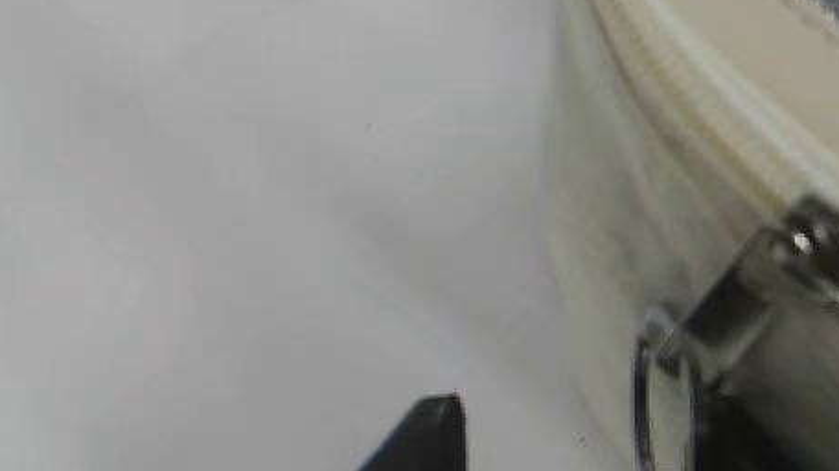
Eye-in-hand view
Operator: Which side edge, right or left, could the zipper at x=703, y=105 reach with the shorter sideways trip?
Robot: right
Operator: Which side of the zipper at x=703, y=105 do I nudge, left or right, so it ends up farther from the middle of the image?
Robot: left
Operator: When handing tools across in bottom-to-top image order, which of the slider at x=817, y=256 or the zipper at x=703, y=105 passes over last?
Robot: the zipper
